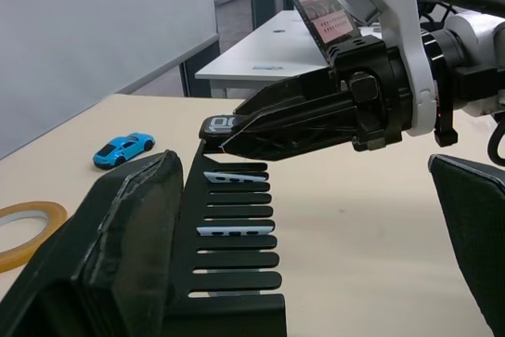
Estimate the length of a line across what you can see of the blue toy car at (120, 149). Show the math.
Physical size ≈ 9.6 cm
Endpoints: (94, 163), (149, 135)
Size in the image = √((149 - 94)² + (163 - 135)²) = 62 px
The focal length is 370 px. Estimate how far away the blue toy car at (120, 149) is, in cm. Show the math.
Depth = focal length · physical size / size in the image = 370 · 9.6 / 62 = 57.3 cm
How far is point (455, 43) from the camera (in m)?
0.20
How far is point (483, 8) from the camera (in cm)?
12.4
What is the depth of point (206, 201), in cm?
16.8
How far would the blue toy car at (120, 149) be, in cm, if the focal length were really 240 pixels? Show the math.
Depth = focal length · physical size / size in the image = 240 · 9.6 / 62 = 37.2 cm
